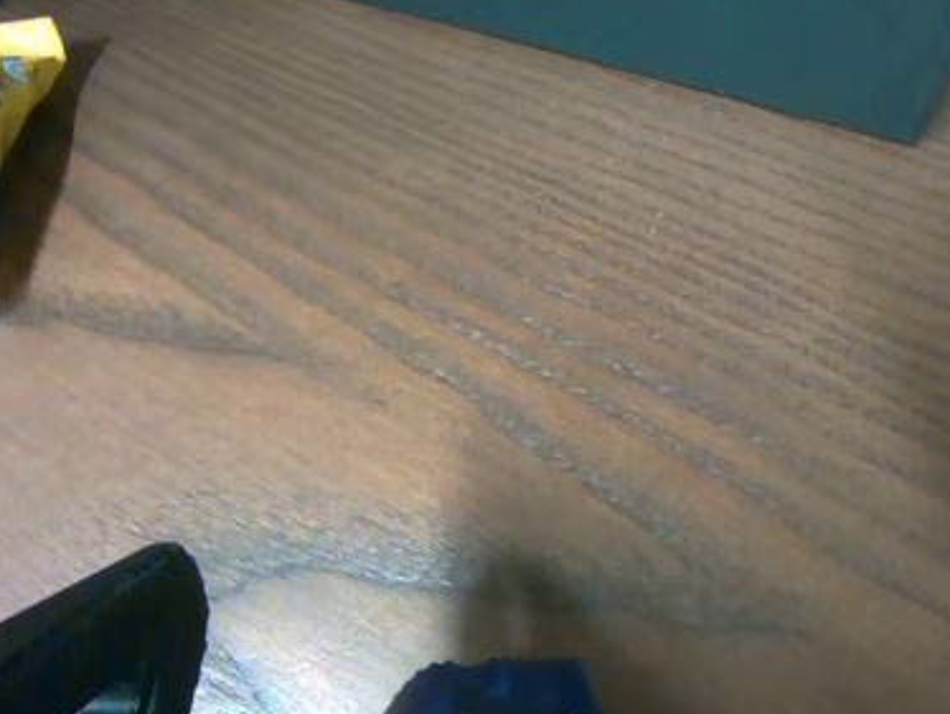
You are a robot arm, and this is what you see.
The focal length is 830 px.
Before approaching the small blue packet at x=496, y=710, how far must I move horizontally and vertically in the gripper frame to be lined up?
To center the small blue packet at x=496, y=710 on the tool axis, the gripper moves 0.014 m to the left and 0.031 m down.
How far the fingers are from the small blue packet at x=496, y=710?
Distance from the claw tips to the small blue packet at x=496, y=710 is estimated at 0.036 m.
